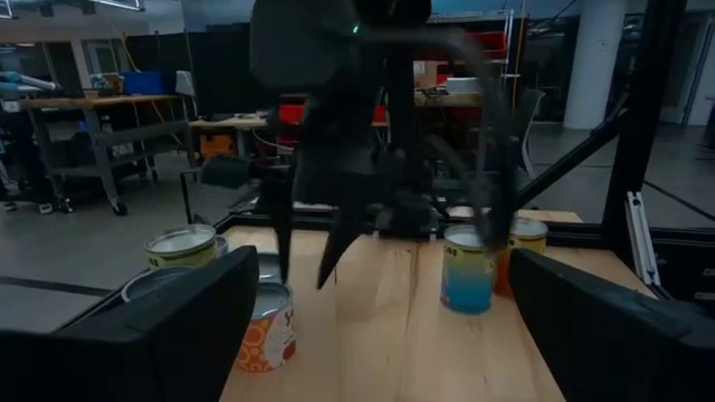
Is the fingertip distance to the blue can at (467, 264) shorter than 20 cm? No
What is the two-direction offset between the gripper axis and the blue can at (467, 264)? Right: 12.1 cm and down: 16.6 cm
